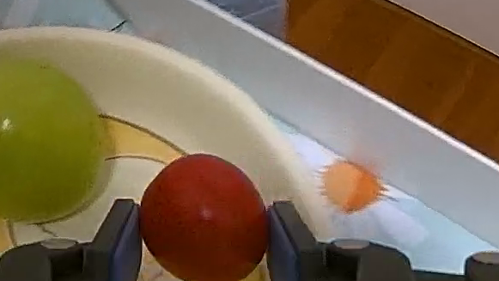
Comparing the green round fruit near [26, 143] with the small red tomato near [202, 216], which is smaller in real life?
The small red tomato
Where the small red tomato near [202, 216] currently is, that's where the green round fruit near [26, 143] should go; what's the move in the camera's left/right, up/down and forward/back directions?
Right by 0.052 meters / down by 0.008 meters / back by 0.056 meters
